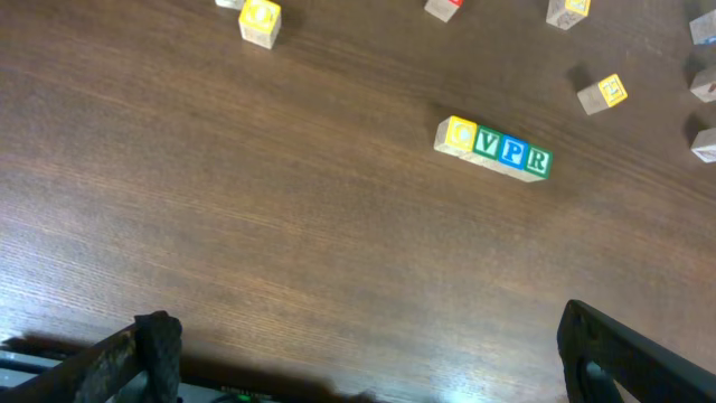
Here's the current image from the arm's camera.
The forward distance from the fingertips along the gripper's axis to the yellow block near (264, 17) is 30 centimetres.
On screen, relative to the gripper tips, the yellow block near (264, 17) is higher.
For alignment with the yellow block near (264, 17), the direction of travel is left.
